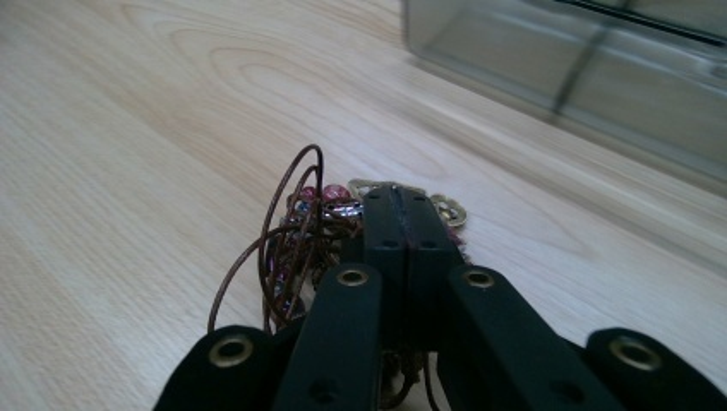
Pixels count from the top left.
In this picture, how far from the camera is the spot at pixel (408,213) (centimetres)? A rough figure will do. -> It's about 9 centimetres away.
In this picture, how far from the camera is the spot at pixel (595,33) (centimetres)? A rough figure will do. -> It's about 15 centimetres away.
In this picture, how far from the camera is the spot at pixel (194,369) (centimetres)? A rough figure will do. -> It's about 5 centimetres away.
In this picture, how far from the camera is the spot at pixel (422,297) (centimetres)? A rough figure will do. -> It's about 8 centimetres away.
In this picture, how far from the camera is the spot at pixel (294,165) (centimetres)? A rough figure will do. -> It's about 13 centimetres away.
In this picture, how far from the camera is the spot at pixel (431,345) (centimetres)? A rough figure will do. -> It's about 8 centimetres away.
